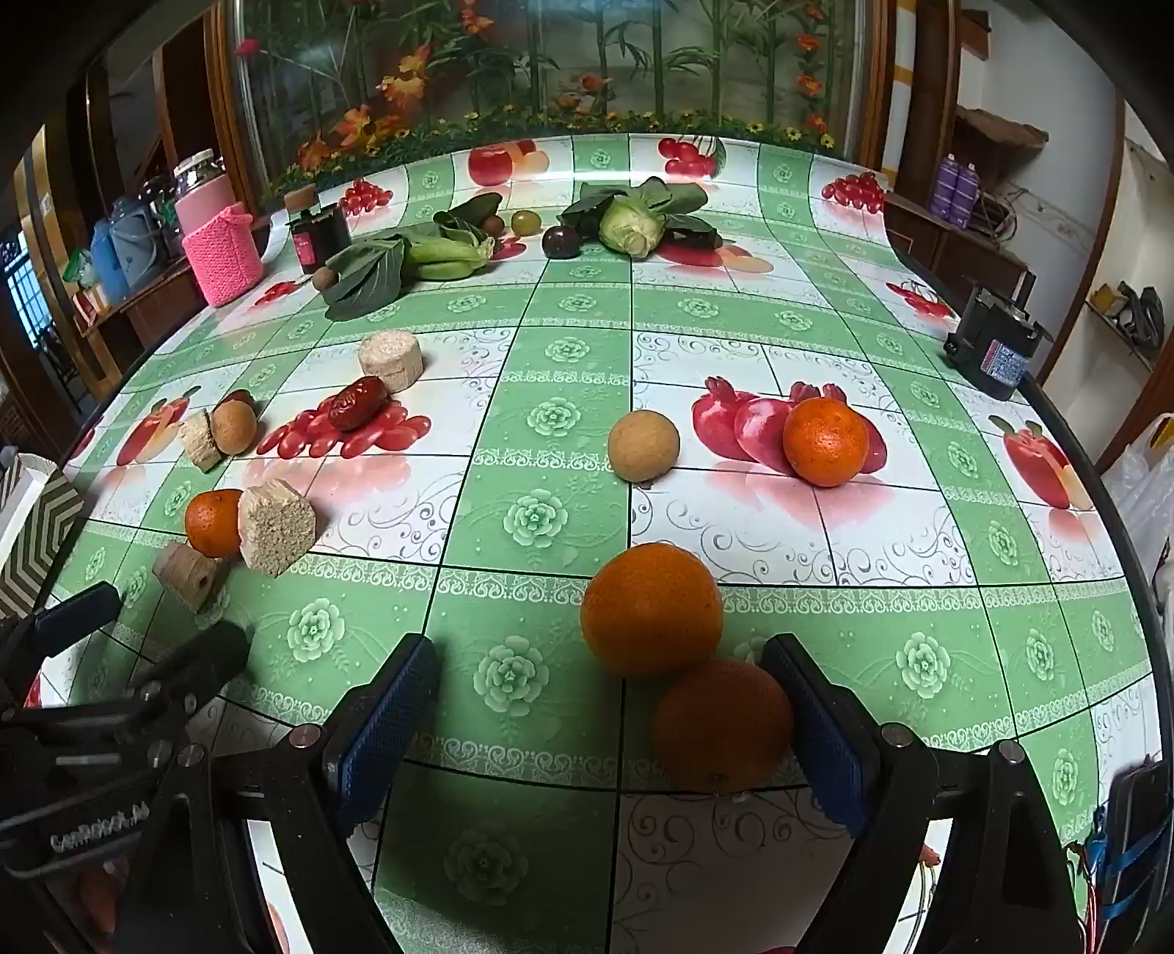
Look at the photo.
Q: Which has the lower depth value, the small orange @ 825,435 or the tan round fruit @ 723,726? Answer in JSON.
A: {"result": "tan round fruit"}
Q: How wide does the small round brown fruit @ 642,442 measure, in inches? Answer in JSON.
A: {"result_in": 1}
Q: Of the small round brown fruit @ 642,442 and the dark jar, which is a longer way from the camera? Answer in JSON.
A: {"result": "dark jar"}
